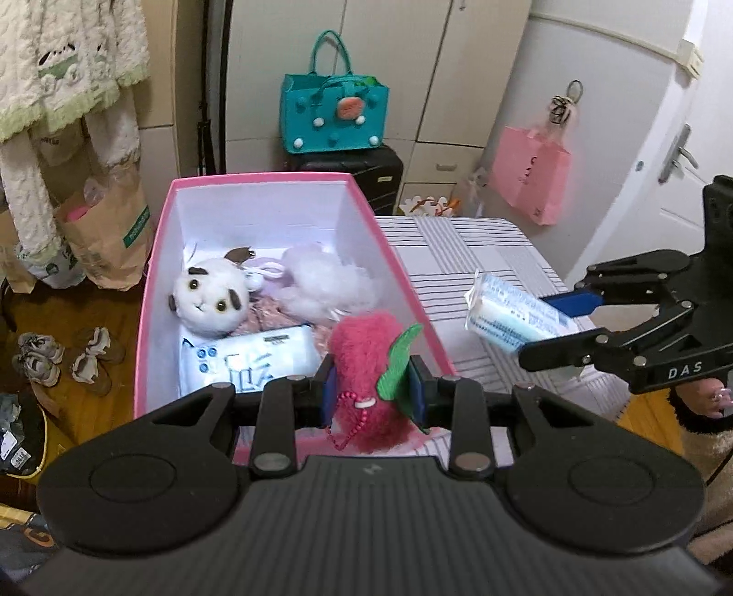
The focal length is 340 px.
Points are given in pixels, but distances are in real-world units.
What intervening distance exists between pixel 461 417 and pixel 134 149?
1.235 meters

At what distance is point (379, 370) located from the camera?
136 mm

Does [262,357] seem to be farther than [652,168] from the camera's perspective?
No

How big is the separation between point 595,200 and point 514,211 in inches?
14.54

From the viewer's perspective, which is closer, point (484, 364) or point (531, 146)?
point (484, 364)

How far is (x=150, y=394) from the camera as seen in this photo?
0.175 metres

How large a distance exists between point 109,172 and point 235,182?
0.815 metres

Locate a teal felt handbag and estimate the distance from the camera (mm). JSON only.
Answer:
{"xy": [335, 115], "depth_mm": 852}

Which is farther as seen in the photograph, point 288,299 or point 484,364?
point 484,364

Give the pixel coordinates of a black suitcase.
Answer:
(362, 177)

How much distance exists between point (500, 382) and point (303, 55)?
0.983 m

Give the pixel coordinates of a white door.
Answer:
(687,151)

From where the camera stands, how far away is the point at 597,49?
70.2 centimetres

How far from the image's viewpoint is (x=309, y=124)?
84.5cm

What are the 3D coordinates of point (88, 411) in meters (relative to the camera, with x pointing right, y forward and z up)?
(-0.866, 0.729, -0.396)

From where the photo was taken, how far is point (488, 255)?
0.517 metres

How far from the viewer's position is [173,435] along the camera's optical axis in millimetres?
61

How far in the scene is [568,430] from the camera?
65mm

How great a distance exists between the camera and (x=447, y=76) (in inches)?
40.59

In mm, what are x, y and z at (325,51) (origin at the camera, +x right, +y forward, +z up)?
(-134, 848, 694)
